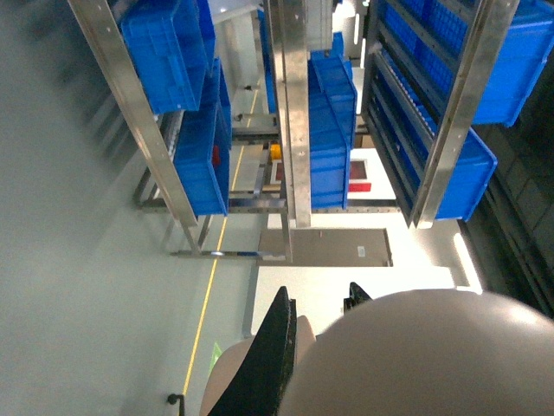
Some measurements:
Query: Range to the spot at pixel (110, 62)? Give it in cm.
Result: 103.8 cm
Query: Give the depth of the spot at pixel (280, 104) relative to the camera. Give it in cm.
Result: 108.7 cm
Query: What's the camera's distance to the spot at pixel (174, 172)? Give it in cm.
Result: 143.5 cm
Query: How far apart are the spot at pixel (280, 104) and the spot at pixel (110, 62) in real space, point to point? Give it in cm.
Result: 52.2 cm
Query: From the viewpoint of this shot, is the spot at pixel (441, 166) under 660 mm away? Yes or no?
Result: no
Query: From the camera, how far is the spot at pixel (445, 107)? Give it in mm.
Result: 1072 mm
